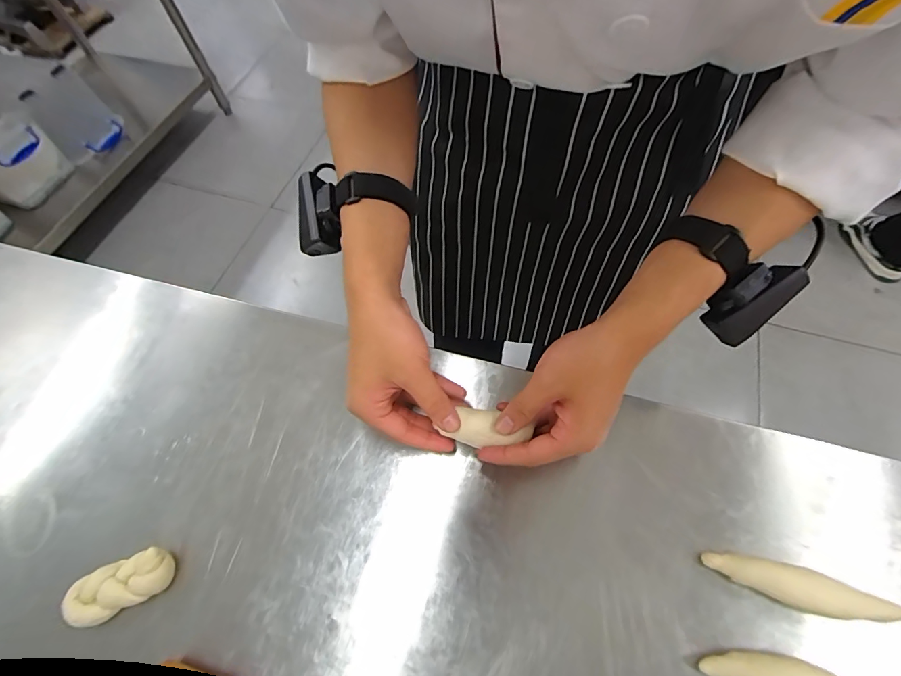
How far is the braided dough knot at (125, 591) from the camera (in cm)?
32.4
